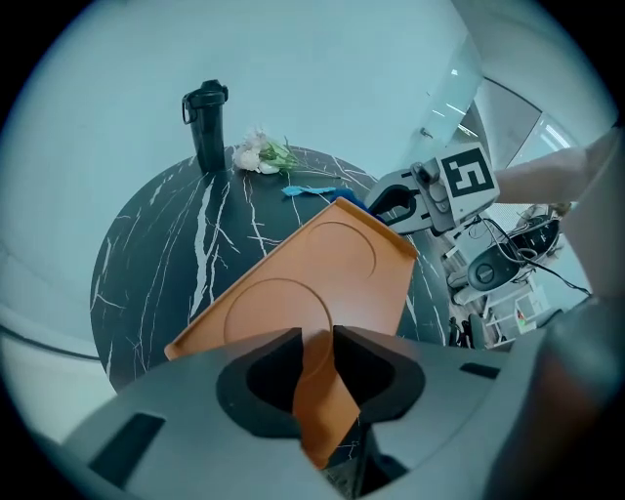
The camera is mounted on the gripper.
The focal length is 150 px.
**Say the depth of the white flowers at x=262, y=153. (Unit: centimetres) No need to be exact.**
About 30 centimetres from the camera.

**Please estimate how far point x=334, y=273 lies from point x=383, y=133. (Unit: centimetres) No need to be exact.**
Looks like 162 centimetres.

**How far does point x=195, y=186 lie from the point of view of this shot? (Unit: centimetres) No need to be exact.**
Roughly 27 centimetres.

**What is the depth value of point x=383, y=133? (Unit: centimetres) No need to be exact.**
110 centimetres, roughly.

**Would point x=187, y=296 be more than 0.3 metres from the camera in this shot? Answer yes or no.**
no

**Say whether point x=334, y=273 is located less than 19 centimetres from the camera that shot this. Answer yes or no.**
yes

